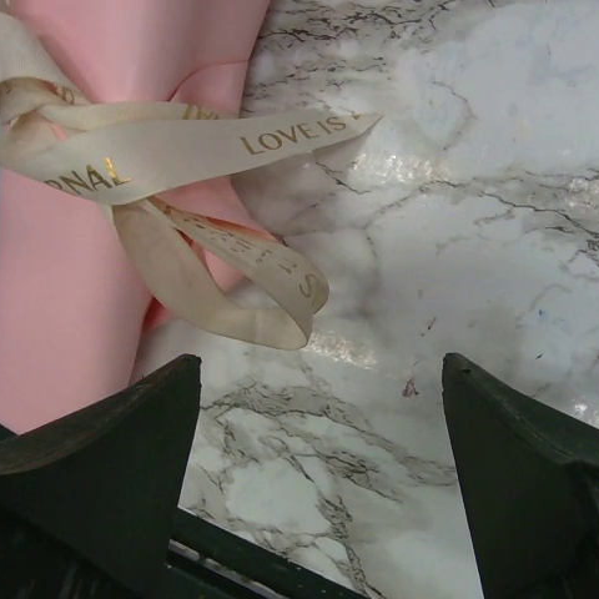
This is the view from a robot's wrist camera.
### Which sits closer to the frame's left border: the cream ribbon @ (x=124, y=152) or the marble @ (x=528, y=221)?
the cream ribbon

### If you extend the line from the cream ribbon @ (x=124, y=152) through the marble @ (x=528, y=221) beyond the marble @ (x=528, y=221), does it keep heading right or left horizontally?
right

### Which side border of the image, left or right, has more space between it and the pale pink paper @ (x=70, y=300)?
right

